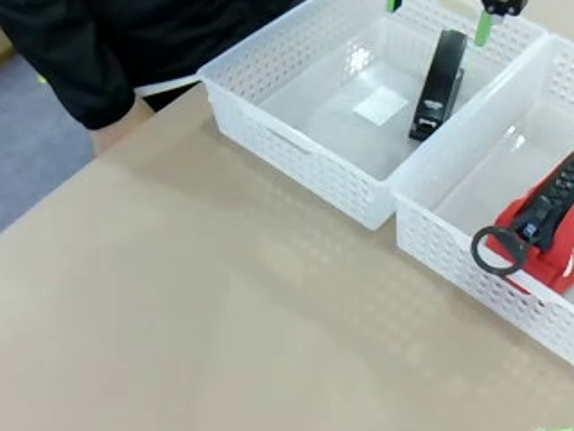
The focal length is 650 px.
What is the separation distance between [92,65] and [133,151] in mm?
129

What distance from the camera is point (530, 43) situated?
2.090 ft

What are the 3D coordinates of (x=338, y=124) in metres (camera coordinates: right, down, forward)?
(0.050, -0.090, 0.639)

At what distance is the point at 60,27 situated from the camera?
635 millimetres

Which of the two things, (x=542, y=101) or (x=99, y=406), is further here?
(x=542, y=101)

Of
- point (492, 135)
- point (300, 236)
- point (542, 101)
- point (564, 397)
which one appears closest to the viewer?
point (564, 397)

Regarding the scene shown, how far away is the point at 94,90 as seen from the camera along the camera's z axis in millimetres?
696

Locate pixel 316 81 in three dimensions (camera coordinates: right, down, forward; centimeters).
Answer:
(3.1, -14.1, 67.6)

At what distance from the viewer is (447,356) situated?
1.583ft

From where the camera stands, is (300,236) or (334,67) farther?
(334,67)

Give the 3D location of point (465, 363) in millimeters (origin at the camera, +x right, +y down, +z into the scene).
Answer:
(137, 112, 478)

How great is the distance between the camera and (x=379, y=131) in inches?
24.84

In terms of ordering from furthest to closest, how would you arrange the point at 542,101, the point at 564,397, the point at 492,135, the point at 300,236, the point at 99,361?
the point at 542,101 → the point at 492,135 → the point at 300,236 → the point at 99,361 → the point at 564,397

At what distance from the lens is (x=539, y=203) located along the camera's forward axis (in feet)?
1.50

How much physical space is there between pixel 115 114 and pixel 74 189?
6.51 inches

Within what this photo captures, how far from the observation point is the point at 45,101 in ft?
6.96

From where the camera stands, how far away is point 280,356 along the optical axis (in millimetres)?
488

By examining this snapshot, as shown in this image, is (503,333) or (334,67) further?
(334,67)

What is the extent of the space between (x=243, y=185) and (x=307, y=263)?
103 mm

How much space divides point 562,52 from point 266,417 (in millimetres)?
462

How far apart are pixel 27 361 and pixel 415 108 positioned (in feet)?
1.44

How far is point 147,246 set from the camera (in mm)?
556
